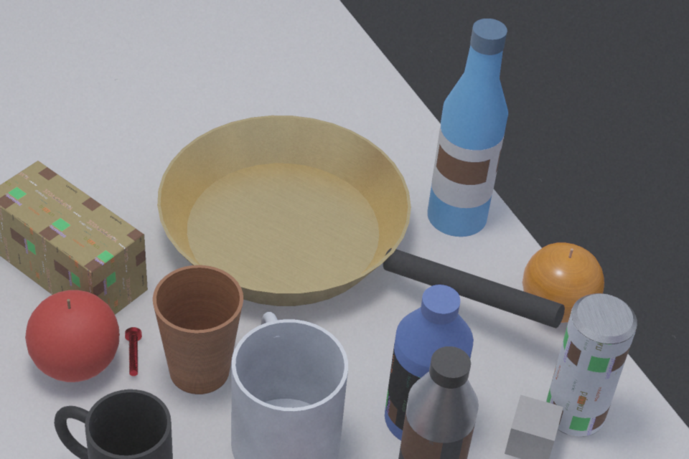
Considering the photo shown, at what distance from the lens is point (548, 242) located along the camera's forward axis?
217.9 cm

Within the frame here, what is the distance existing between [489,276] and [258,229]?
22.7cm

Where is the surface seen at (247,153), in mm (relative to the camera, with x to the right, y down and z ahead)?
(-98, -77, 1366)

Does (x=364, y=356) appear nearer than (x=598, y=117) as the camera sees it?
Yes

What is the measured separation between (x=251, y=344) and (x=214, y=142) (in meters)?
0.312

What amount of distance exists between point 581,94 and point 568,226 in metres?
0.345

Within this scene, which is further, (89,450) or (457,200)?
(457,200)

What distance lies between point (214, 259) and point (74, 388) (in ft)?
0.623

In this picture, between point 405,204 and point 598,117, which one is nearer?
point 405,204

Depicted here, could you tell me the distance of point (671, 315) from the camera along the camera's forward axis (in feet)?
6.840

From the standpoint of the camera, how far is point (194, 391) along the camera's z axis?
1170 mm

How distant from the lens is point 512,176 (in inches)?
89.80

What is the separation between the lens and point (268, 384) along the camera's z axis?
1.151 meters

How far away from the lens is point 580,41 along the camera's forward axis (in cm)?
255.3

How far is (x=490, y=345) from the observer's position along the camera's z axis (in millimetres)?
1233

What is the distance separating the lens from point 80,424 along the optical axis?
1.143m

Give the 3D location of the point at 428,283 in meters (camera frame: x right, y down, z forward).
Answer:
(0.076, 0.049, 1.229)
